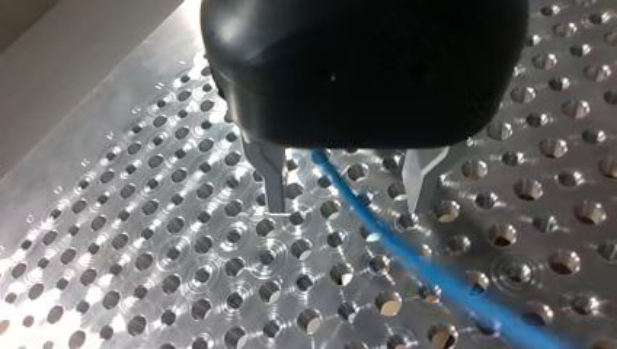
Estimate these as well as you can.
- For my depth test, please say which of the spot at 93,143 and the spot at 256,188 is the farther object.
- The spot at 93,143
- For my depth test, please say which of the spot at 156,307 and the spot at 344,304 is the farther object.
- The spot at 156,307
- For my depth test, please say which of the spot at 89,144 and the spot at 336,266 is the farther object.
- The spot at 89,144
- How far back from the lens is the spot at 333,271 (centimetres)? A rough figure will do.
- About 16 centimetres
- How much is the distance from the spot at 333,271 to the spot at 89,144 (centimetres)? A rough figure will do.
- About 17 centimetres
